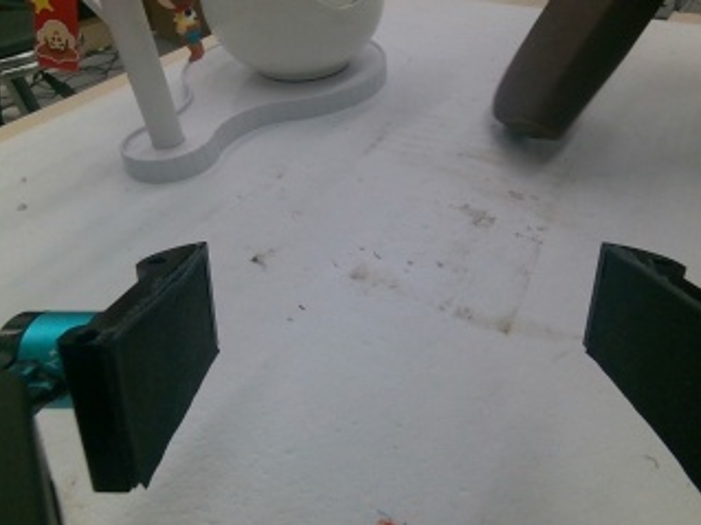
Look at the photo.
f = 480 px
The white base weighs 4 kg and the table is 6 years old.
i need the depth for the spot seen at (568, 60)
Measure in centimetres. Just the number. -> 26.4
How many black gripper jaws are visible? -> Two black gripper jaws are visible.
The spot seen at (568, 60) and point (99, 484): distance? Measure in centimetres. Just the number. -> 28.9
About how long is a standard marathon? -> A standard marathon is about 42.2 kilometres long.
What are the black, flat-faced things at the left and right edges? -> Gripper jaws
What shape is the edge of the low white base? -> Its edge is wavy, with smooth rounded curves.
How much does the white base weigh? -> 4 kg
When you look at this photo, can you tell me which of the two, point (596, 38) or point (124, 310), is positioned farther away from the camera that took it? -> point (596, 38)
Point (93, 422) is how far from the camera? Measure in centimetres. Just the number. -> 7.0
